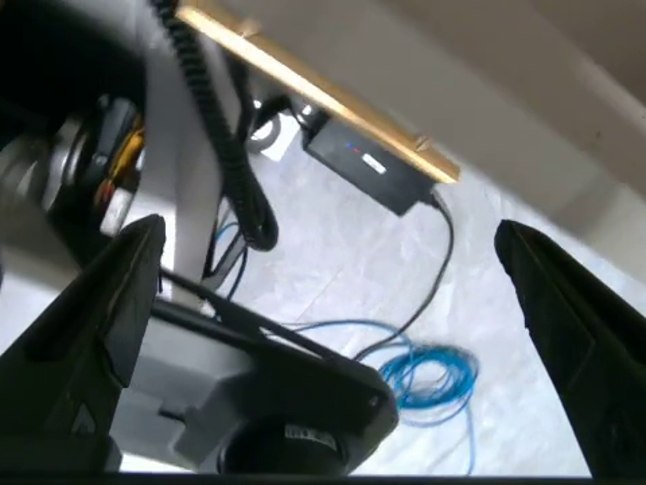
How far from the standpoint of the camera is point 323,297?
0.88 meters

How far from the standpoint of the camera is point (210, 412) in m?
0.29

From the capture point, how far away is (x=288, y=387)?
289 mm

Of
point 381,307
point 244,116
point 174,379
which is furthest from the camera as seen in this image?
point 381,307

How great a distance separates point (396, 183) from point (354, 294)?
29.6 centimetres

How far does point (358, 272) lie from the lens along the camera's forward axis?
847 mm

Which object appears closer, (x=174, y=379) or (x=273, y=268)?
(x=174, y=379)

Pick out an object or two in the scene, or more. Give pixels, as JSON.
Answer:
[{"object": "blue cable", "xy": [431, 371]}]

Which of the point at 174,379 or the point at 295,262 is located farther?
the point at 295,262

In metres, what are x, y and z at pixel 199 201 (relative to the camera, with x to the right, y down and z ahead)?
(-0.128, -0.042, 0.446)

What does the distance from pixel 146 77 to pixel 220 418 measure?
0.28 m

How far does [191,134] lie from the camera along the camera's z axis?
397 millimetres

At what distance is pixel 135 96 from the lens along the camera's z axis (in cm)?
38.9

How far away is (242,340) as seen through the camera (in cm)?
28.5

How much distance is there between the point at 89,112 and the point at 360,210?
44.8 centimetres

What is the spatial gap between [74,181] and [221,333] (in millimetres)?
319

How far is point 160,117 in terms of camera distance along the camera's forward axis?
15.01 inches

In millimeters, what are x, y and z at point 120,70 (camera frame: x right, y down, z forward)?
(-179, -152, 376)
